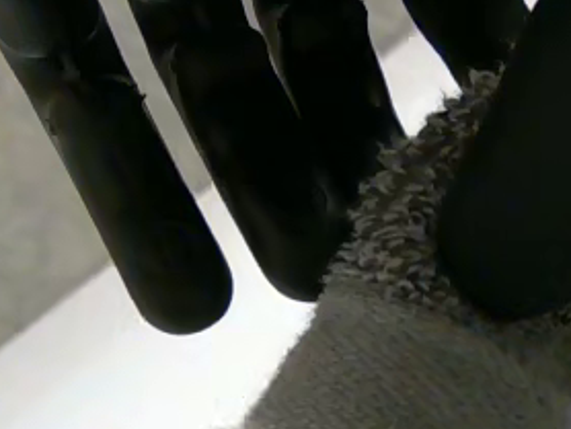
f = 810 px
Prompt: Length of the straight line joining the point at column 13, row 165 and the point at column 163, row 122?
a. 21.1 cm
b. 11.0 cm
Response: b

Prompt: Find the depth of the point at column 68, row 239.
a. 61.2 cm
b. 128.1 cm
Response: a

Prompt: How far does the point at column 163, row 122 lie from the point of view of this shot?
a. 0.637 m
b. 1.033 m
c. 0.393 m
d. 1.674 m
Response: a

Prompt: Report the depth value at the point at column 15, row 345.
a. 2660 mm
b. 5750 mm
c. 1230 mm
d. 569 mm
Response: d

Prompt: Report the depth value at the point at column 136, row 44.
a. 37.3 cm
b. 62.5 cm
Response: b

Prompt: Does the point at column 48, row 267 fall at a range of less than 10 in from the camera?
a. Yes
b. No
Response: b

